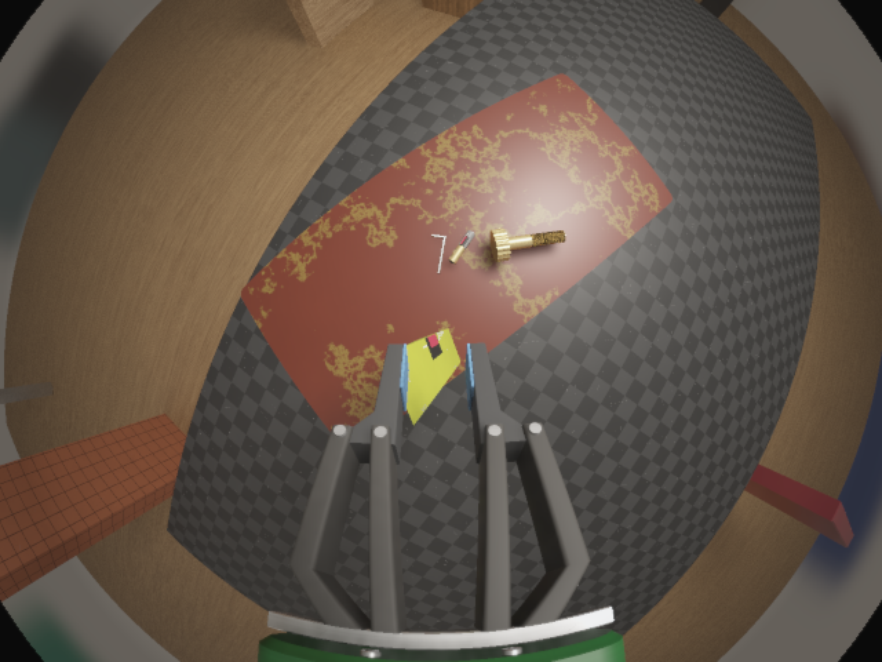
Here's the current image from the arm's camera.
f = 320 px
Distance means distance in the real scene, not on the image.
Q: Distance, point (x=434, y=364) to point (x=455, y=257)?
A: 156 millimetres.
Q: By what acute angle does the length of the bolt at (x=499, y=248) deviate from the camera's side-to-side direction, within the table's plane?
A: 11°.
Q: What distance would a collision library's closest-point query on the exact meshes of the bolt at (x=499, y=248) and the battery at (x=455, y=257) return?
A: 17 millimetres.
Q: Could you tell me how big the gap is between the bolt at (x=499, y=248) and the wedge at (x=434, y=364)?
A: 96 millimetres.
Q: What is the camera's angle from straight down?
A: 1°.
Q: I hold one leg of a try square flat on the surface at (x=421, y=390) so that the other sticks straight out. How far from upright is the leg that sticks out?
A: 80°.
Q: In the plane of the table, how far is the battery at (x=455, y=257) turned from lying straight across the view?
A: 57°.
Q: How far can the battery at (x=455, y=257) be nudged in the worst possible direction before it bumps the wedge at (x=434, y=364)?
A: 77 millimetres.
